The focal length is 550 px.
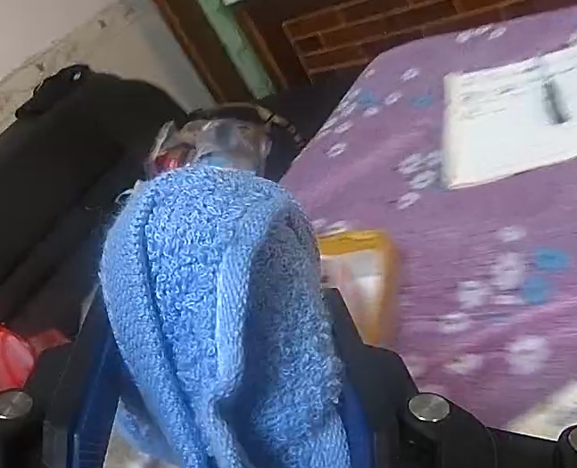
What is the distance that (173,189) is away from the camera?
0.346 ft

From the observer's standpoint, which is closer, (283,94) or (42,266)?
(42,266)

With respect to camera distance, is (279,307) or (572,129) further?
(572,129)

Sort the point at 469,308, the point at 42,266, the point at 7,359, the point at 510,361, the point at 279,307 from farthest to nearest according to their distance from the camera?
the point at 42,266
the point at 7,359
the point at 469,308
the point at 510,361
the point at 279,307

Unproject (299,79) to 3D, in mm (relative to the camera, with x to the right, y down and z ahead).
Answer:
(35, -440, 1532)

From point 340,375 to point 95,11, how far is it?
1.81 metres

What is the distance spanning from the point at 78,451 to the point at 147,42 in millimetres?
1881

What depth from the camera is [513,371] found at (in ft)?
0.98

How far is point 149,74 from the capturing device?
176.3 cm

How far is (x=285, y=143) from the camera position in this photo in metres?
1.29

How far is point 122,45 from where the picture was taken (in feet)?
5.55

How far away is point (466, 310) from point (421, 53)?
454mm

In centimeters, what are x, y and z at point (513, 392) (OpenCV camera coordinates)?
(13.0, 9.4, 28.9)

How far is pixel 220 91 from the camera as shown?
5.670 feet

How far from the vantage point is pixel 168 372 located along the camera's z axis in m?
0.09

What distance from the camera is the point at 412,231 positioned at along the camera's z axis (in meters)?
0.44

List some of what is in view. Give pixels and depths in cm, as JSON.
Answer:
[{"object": "blue terry towel", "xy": [222, 327], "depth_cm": 9.0}, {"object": "pen", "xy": [552, 101], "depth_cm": 46.6}]

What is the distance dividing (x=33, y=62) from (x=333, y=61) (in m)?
0.89
